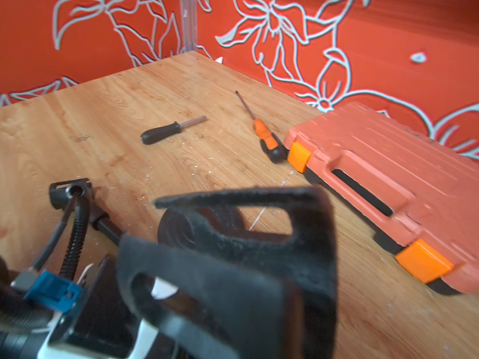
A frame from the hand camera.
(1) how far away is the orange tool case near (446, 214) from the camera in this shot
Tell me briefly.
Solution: 0.247 metres.
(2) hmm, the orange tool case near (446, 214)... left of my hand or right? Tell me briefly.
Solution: Looks like right.
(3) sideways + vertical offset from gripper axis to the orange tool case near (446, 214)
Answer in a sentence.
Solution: To line the gripper up with the orange tool case near (446, 214) in its own frame, it should move 0.265 metres to the right and 0.061 metres down.
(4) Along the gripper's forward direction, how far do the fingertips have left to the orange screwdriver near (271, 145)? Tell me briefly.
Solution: Roughly 0.283 metres ahead of the tips.
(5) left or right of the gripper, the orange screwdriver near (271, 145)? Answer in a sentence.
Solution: For the orange screwdriver near (271, 145), it's right.
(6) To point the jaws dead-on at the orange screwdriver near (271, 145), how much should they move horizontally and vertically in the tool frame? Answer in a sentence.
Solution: It's 0.089 metres to the right and 0.032 metres down in the gripper's frame.
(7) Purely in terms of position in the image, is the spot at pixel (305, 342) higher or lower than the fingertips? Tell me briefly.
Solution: The spot at pixel (305, 342) is lower in the image.
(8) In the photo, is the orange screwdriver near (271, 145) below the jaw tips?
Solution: No.
